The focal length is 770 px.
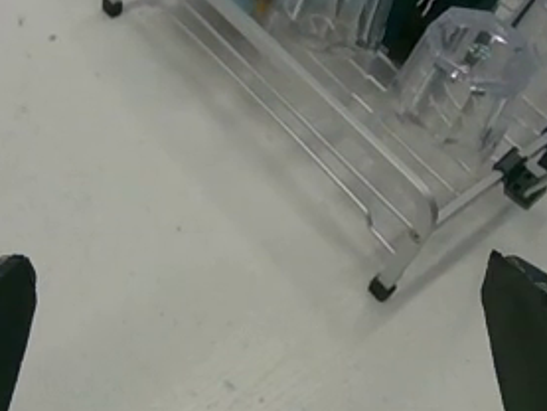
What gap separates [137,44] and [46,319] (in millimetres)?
229

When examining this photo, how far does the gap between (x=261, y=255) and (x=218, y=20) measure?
8.35 inches

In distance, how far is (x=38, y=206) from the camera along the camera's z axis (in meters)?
0.48

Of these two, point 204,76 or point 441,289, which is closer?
point 441,289

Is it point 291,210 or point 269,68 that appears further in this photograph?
point 269,68

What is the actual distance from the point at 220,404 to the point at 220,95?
0.23 meters

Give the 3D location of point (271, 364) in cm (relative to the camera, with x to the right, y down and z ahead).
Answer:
(-0.1, 9.1, 45.0)

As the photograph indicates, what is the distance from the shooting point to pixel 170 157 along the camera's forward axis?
51.9 centimetres

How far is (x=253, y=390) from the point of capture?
1.440ft

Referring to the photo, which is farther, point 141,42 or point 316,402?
point 141,42

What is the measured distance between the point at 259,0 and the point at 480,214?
21.7 centimetres

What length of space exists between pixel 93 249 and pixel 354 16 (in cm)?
21.3

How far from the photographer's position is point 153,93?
21.57 inches

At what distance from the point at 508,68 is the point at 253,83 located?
0.20 metres

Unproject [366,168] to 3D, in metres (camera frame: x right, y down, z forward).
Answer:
(0.066, -0.026, 0.548)

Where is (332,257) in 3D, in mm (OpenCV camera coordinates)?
(38, 33, 499)

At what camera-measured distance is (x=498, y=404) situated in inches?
18.26

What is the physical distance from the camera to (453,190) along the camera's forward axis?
547 mm

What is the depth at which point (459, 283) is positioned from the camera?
1.667 feet

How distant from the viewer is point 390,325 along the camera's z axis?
1.576 feet

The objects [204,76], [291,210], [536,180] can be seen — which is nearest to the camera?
[536,180]

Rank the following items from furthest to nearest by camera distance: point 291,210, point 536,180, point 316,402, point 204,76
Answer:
point 204,76
point 291,210
point 536,180
point 316,402

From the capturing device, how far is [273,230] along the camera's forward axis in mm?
502
